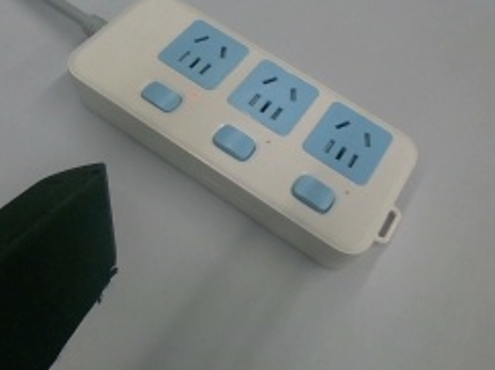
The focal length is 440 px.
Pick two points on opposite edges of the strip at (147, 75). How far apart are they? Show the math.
Actual size ≈ 7.3 cm
Opposite edges: (116, 126), (190, 8)
Size in pixels = √((190 - 116)² + (126 - 8)²) = 139 px
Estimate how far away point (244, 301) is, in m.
0.195
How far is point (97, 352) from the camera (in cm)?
17.8
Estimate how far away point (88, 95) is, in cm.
21.2
